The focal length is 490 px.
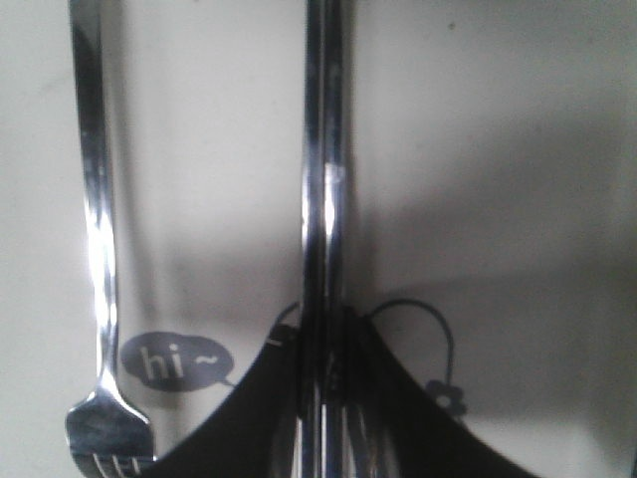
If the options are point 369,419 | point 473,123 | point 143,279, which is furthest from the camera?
point 143,279

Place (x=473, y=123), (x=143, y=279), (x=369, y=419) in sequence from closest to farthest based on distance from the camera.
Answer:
1. (x=369, y=419)
2. (x=473, y=123)
3. (x=143, y=279)

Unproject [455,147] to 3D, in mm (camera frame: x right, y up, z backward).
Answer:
(31, 18, -110)

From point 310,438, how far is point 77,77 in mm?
106

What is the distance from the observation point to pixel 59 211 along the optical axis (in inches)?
5.00

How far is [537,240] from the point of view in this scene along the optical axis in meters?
0.11

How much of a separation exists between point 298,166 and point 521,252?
5.5 cm

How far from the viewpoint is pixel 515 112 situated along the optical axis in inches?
4.18

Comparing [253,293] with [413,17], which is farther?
[253,293]

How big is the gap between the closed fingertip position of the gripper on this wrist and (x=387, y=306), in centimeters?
2.0

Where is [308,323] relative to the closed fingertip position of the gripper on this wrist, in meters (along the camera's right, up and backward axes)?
(-0.005, 0.008, -0.005)

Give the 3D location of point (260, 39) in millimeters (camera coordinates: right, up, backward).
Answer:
(-12, 42, -109)

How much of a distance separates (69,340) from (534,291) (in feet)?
0.40

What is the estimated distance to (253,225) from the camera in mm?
121

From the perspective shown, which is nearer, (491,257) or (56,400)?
(491,257)

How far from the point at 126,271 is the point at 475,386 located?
9.4 centimetres

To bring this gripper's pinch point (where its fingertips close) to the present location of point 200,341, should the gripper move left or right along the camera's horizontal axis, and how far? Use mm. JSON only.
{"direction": "left", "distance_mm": 34}

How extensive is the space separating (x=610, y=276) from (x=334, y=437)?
0.08 m

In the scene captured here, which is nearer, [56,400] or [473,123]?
[473,123]

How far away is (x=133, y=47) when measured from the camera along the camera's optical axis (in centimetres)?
11.4

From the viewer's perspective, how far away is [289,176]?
116 millimetres

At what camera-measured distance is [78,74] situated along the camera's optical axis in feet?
0.38

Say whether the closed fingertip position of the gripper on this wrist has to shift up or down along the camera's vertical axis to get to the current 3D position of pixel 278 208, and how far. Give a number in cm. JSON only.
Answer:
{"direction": "up", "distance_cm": 3.7}

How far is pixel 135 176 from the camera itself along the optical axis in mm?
122

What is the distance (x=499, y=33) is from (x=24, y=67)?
10.9 centimetres

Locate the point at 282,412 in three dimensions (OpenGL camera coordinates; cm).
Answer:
(-0.5, -3.0, -8.1)

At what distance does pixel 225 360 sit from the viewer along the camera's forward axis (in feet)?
0.43
